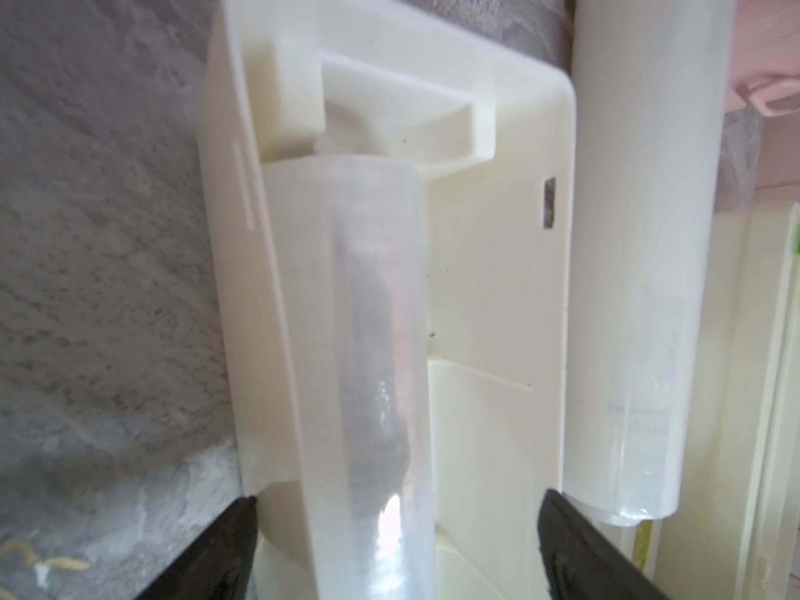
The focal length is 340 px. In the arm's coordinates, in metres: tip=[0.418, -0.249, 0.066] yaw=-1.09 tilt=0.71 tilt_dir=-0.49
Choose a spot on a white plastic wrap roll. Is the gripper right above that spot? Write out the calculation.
White plastic wrap roll: at (648, 49)
Spot straight below the gripper: (326, 441)
Error right in the image ≈ 0.130 m
Error up in the image ≈ 0.152 m
Image right, in the arm's axes = (cos(yaw), sin(yaw)) = (cos(-1.09), sin(-1.09)) = (0.462, -0.887)
Image up, in the arm's axes = (-sin(yaw), cos(yaw)) = (0.887, 0.462)
Move = error right * image right + error up * image up = 0.130 * (0.462, -0.887) + 0.152 * (0.887, 0.462) = (0.195, -0.045) m
Target = tip + move = (0.418, -0.249) + (0.195, -0.045) = (0.613, -0.294) m
Distance to move = sqrt(0.195^2 + (-0.045)^2) = 0.200 m
Lined up (within 0.02 m)? 0.200 >= 0.02, so no
